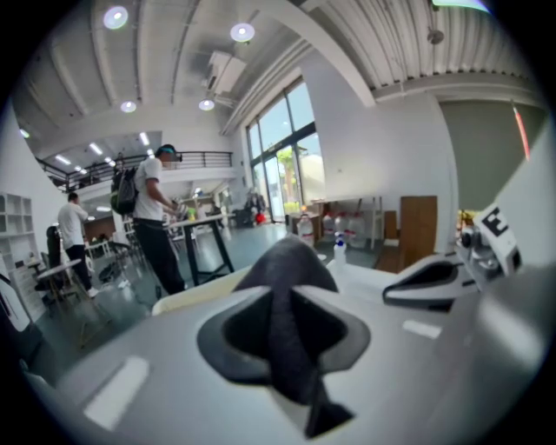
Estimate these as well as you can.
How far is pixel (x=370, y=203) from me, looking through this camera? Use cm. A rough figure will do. Looks like 193 centimeters.
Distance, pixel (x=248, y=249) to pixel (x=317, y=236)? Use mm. Estimated: 1341 millimeters.
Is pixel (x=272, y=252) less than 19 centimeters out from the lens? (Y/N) Y
